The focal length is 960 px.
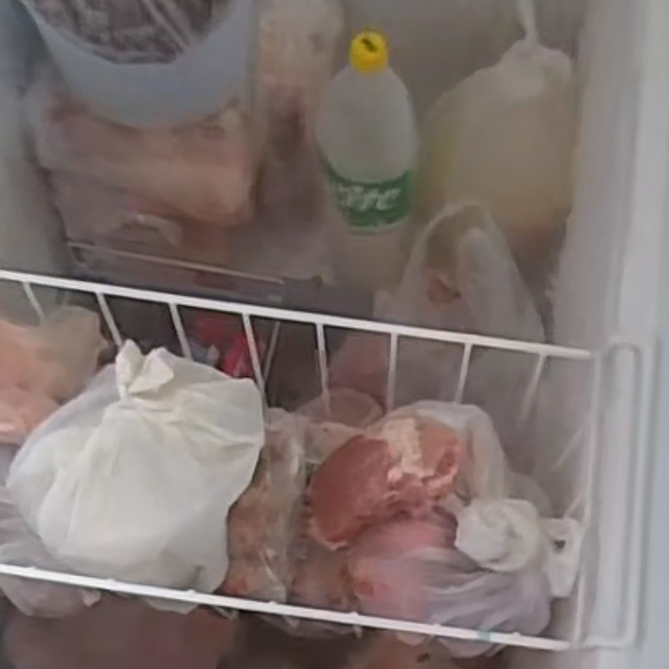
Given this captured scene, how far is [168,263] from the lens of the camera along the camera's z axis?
106.7 cm

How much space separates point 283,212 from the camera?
1062 millimetres

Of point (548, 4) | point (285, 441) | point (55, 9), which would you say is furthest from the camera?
point (548, 4)

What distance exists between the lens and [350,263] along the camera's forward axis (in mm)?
1108

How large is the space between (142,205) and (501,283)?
377mm

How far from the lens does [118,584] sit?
0.57 m

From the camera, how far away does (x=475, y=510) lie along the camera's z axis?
614mm

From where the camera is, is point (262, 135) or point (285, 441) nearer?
point (285, 441)

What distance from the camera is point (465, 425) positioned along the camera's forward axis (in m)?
0.65

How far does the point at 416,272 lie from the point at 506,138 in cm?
16.6

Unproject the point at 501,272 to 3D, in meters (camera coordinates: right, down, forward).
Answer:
(0.152, -0.053, 0.887)

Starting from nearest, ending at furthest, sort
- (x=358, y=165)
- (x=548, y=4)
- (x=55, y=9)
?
(x=55, y=9)
(x=358, y=165)
(x=548, y=4)

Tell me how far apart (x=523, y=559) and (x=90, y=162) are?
1.987ft

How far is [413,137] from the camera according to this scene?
90.5cm

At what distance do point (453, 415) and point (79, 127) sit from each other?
0.48 meters

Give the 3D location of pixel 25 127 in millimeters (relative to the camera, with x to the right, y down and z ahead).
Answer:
(-276, -179, 934)

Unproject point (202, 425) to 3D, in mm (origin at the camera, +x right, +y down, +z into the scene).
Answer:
(-79, 56, 585)

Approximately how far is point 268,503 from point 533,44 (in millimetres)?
483

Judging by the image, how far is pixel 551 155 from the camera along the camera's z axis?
0.92 meters

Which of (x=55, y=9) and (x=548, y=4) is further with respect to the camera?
(x=548, y=4)

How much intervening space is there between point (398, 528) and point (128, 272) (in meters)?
0.55

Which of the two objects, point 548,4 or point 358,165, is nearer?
point 358,165

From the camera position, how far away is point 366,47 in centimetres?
83.4
